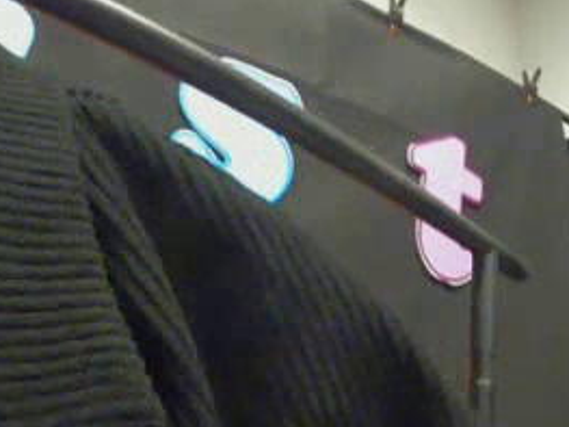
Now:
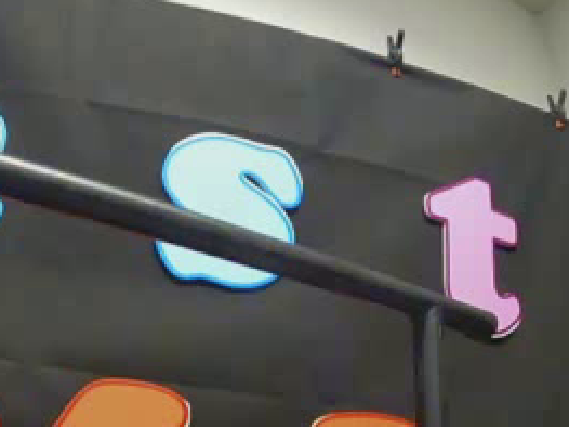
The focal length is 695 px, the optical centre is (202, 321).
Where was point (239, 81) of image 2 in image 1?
[255, 14]
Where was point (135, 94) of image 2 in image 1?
[158, 13]
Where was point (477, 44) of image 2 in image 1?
[460, 11]
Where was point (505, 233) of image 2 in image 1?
[472, 190]
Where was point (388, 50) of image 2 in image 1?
[390, 7]
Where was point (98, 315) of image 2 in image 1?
hidden
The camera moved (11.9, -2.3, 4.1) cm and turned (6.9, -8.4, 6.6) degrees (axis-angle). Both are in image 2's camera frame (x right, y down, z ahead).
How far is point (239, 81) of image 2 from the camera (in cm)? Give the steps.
Same point in image 1: (255, 14)
Lens distortion: too large to triangulate
Depth ≈ 95.8 cm
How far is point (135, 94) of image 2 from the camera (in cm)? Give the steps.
Same point in image 1: (158, 13)
Lens distortion: too large to triangulate
Depth ≈ 90.1 cm
